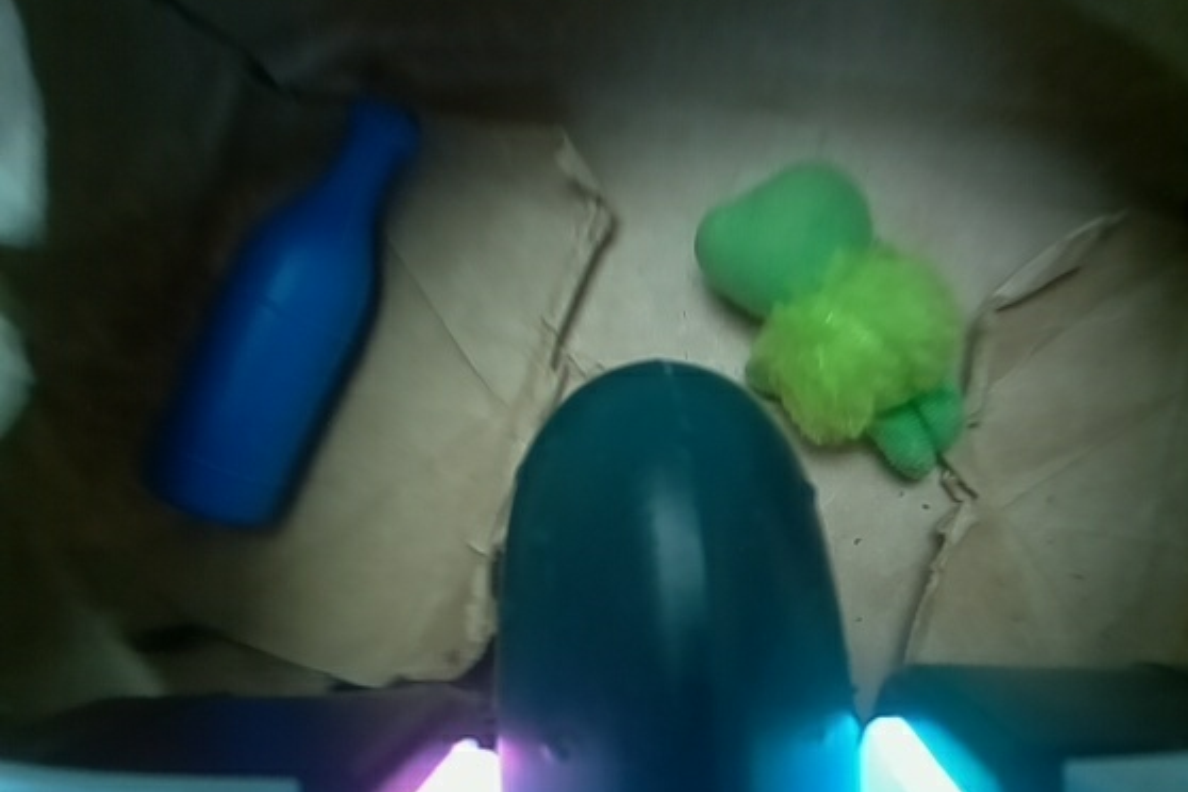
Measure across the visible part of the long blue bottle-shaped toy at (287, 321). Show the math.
Actual size ~ 11.2 cm
Edges: (198, 519), (387, 102)
Size in pixels = sqrt((387 - 198)**2 + (519 - 102)**2) = 458 px
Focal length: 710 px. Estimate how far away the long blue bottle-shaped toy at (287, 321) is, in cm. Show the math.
Depth = focal length * actual size / size in pixels = 710 * 11.2 / 458 = 17.4 cm
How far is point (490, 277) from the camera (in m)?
0.180
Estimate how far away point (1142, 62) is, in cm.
12.4
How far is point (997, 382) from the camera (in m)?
0.165
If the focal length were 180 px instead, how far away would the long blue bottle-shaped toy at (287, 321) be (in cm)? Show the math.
Depth = focal length * actual size / size in pixels = 180 * 11.2 / 458 = 4.4 cm
